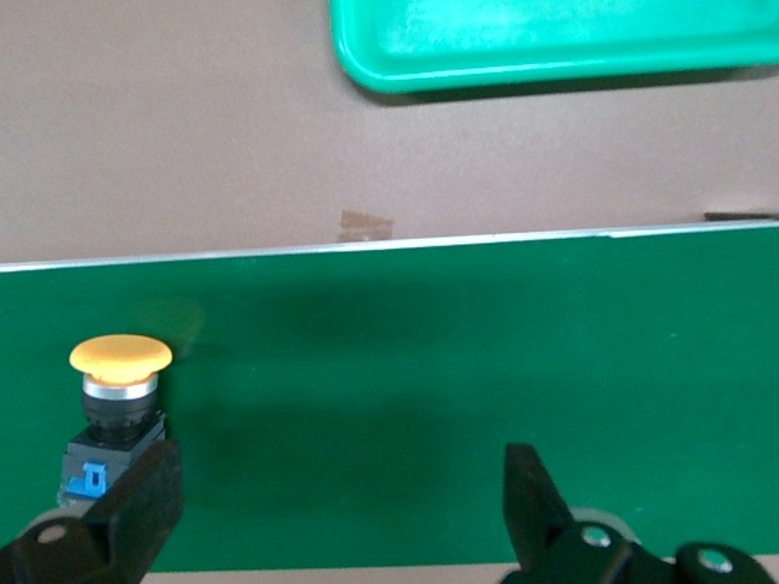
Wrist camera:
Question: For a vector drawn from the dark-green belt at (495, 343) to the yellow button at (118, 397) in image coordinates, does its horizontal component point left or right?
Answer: left

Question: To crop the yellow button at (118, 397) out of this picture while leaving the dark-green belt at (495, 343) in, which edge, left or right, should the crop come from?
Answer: left

